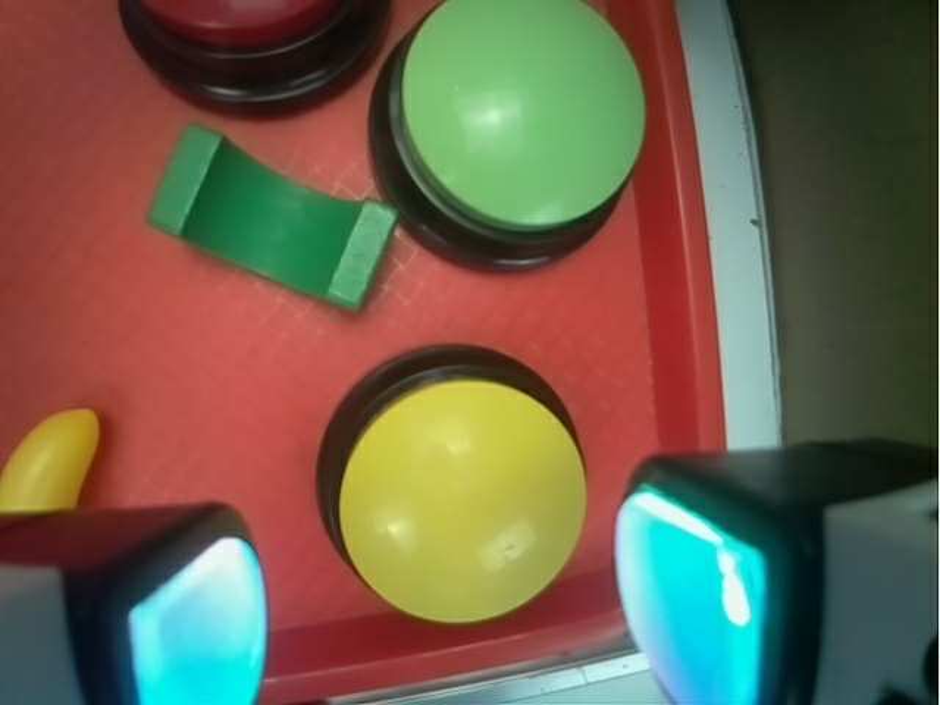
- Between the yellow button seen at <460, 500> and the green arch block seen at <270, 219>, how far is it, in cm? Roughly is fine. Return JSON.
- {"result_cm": 10}
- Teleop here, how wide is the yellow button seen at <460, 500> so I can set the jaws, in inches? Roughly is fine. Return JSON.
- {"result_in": 3}
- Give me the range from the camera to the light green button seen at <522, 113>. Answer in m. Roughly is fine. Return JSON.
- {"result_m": 0.13}
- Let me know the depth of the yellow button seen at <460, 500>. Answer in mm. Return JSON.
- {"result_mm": 132}
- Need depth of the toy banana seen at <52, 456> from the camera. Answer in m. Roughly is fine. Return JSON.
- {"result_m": 0.14}
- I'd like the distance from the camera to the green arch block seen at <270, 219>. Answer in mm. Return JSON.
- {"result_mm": 143}
